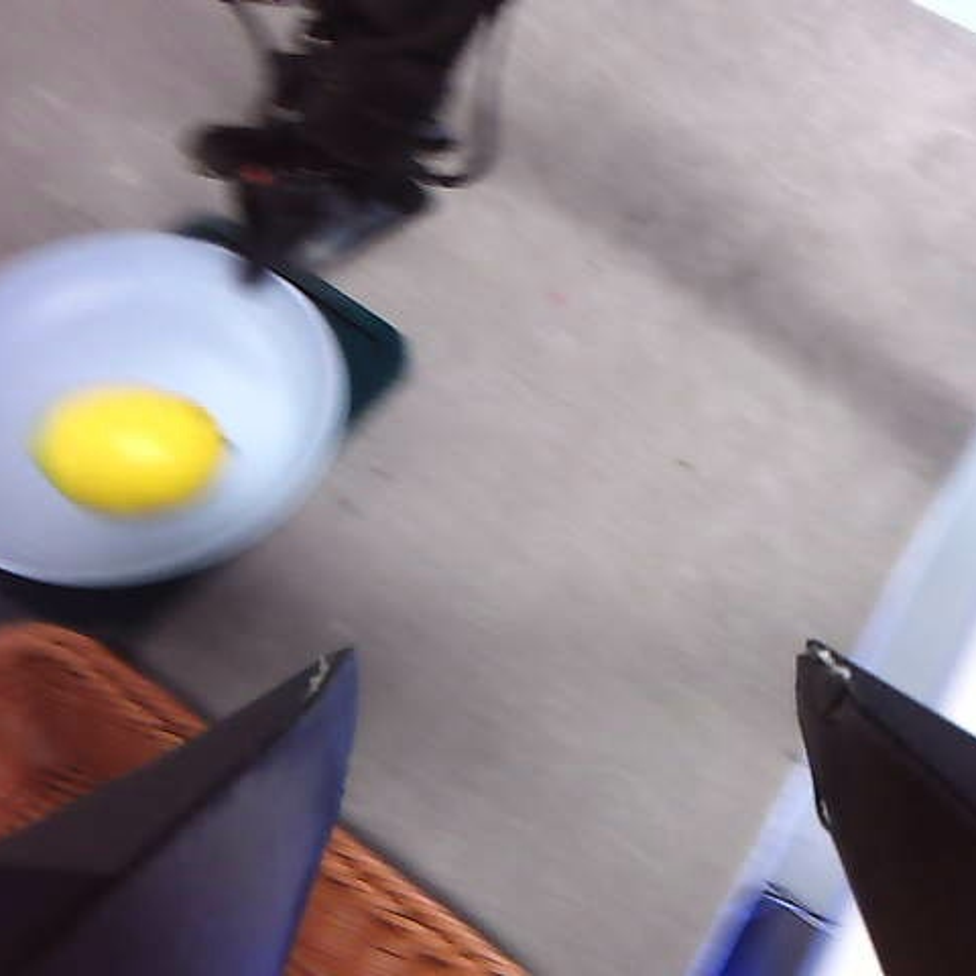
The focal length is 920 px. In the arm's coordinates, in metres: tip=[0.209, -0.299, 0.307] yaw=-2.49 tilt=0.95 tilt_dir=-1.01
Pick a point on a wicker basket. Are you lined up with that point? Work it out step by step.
Wicker basket: pixel (33, 716)
Spot straight below the gripper: (502, 956)
Gap right in the image ~ -0.194 m
Gap up in the image ~ 0.082 m
Image right, in the arm's axes = (cos(yaw), sin(yaw)) = (cos(-2.49), sin(-2.49)) = (-0.795, -0.606)
Image up, in the arm's axes = (-sin(yaw), cos(yaw)) = (0.606, -0.795)
Move = gap right * image right + gap up * image up = -0.194 * (-0.795, -0.606) + 0.082 * (0.606, -0.795) = (0.204, 0.052) m
Target = tip + move = (0.209, -0.299) + (0.204, 0.052) = (0.413, -0.247) m
Length of the move = sqrt(0.204**2 + 0.052**2) = 0.211 m
Lined up (within 0.02 m)? 0.211 >= 0.02, so no
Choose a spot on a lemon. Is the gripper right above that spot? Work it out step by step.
Lemon: pixel (125, 448)
Spot straight below the gripper: (502, 956)
Gap right in the image ~ -0.180 m
Gap up in the image ~ 0.199 m
Image right, in the arm's axes = (cos(yaw), sin(yaw)) = (cos(-2.49), sin(-2.49)) = (-0.795, -0.606)
Image up, in the arm's axes = (-sin(yaw), cos(yaw)) = (0.606, -0.795)
Move = gap right * image right + gap up * image up = -0.180 * (-0.795, -0.606) + 0.199 * (0.606, -0.795) = (0.264, -0.049) m
Target = tip + move = (0.209, -0.299) + (0.264, -0.049) = (0.473, -0.348) m
Length of the move = sqrt(0.264**2 + (-0.049)**2) = 0.269 m
Lined up (within 0.02 m)? 0.269 >= 0.02, so no
